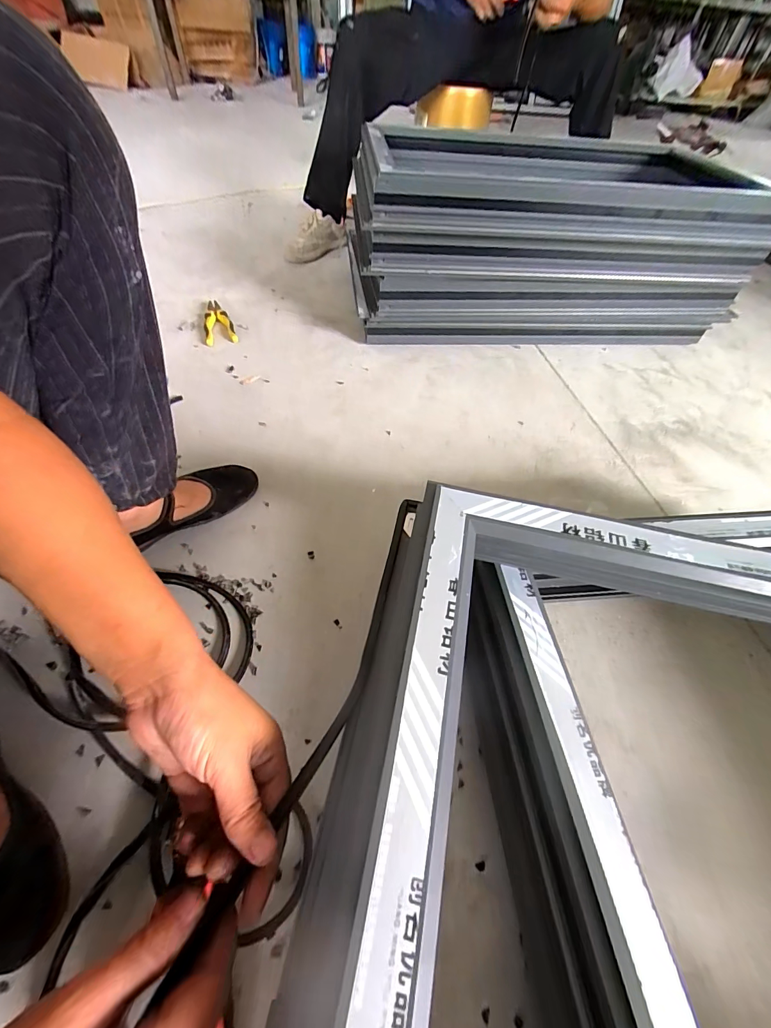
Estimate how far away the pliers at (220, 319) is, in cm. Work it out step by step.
Edges: (211, 300), (211, 346)
Physical size parallel to the image plane ≈ 11.4 cm
Apparent size = 346 - 300 = 46 px
Focal length ≈ 380 px
Depth = focal length * physical size / apparent size = 380 * 11.4 / 46 = 94.2 cm
